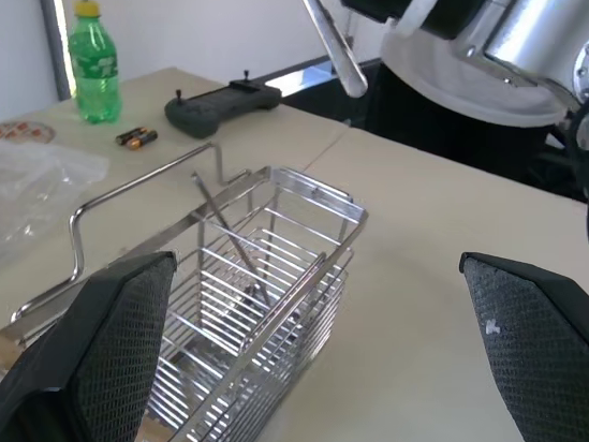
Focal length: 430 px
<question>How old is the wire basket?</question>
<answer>Can't tell from the photo</answer>
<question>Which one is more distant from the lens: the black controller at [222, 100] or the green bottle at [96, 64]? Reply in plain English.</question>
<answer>The black controller is more distant.</answer>
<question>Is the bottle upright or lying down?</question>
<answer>Upright</answer>
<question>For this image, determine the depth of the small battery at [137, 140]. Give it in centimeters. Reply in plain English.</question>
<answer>Its depth is about 57.7 centimetres.</answer>
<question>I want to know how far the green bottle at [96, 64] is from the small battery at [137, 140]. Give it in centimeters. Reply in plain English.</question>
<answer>approx 11.7 centimetres</answer>
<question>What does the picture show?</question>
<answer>A gripper's two dark, textured fingers are over a pale table holding a metal wire basket, with a green bottle, batteries, a black controller and part of a robot arm behind it.</answer>
